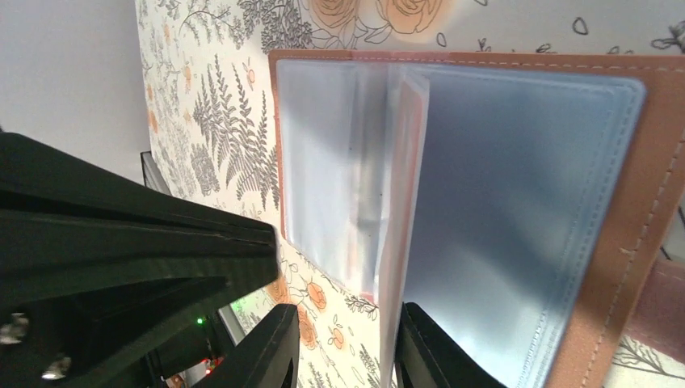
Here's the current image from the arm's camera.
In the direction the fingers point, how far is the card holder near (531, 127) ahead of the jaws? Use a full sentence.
Moving straight along its axis, the tool tip reaches the level of the card holder near (531, 127) after 1.4 cm.
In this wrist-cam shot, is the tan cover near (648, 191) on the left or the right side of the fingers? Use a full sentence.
To grasp the tan cover, the jaws have to slide right.
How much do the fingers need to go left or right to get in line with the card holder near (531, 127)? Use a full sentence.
The side-to-side move that centers the gripper on the card holder near (531, 127) is 4.4 cm right.
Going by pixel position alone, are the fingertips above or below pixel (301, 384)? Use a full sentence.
The fingertips appear above pixel (301, 384) in the image.
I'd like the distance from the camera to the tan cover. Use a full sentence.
The photo places the tan cover at a depth of 7.3 cm.
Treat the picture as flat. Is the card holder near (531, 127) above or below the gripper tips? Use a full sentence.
In the picture, the card holder near (531, 127) is above the gripper tips.
